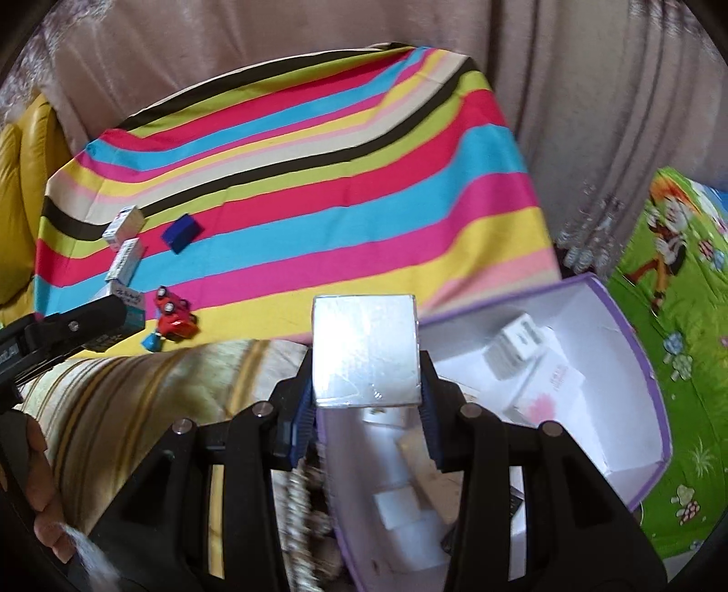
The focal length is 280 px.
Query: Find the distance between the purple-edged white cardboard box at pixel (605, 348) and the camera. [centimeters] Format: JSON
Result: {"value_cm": 23}
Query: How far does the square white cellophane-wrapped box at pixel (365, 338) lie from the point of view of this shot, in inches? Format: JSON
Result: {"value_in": 4}
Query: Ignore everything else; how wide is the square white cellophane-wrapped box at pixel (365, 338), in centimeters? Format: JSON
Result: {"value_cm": 4}
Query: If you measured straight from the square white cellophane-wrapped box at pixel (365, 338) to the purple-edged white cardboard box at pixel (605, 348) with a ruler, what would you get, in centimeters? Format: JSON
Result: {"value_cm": 30}
